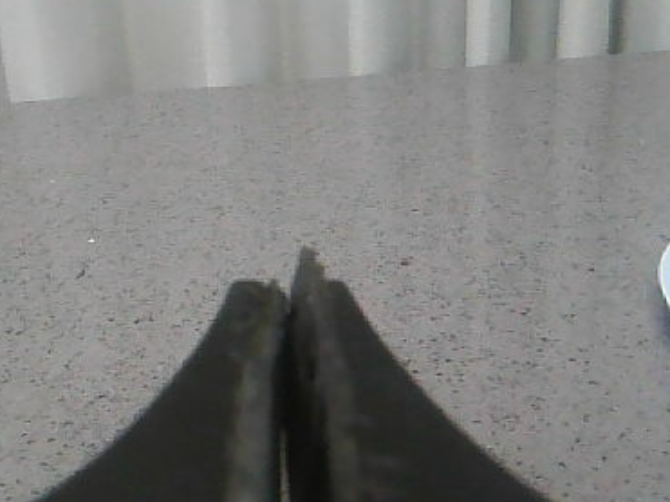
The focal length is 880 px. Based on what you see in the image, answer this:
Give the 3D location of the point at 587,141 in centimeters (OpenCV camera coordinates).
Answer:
(18.0, -7.8, 63.9)

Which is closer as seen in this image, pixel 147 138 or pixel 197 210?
pixel 197 210

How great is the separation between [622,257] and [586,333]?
3.12 inches

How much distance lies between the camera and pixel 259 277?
1.610 feet

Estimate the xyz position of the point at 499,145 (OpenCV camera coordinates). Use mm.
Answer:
(118, -76, 638)

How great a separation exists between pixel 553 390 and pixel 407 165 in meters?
0.249

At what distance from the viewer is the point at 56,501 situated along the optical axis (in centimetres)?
7.0

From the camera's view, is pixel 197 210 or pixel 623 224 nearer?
pixel 623 224

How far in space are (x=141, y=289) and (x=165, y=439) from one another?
0.412 metres

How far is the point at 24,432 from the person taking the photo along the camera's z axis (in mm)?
387

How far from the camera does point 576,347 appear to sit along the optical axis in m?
0.426

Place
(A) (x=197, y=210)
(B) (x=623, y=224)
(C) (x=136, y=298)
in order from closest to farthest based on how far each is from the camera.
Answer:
(C) (x=136, y=298) < (B) (x=623, y=224) < (A) (x=197, y=210)

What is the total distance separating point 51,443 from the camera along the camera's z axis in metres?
0.379

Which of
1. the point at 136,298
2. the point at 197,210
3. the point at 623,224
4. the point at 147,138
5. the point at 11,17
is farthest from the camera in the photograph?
the point at 11,17

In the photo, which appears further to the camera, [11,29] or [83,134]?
[11,29]

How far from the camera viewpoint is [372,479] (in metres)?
0.075

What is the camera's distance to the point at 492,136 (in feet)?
2.141

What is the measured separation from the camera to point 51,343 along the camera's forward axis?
442mm

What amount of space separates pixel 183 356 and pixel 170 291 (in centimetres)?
6.1

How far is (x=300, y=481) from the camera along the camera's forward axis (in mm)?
101

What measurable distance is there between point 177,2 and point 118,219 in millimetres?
280

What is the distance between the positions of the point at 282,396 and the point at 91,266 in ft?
1.390

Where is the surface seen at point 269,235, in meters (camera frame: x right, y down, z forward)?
(-0.039, -0.009, 0.532)
